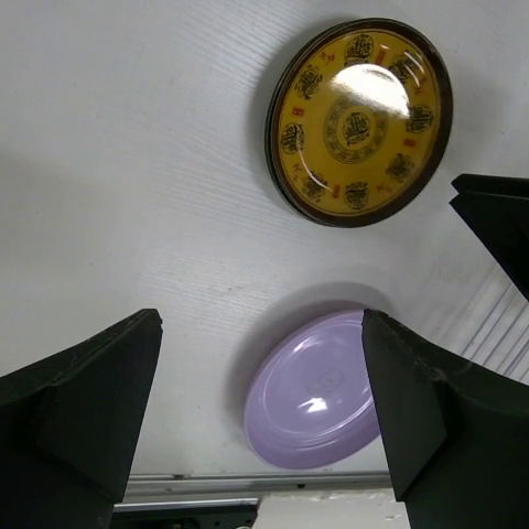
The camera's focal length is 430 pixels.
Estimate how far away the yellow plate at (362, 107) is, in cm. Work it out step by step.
True size ~ 15.1 cm
Opposite edges: (325, 224), (393, 20)
Size in pixels = sqrt((393 - 325)**2 + (224 - 20)**2) = 215 px
Distance from the camera = focal length * true size / size in pixels = 430 * 15.1 / 215 = 30.2 cm
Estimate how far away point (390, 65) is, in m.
0.317
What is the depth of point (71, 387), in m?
0.087
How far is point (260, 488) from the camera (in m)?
0.492
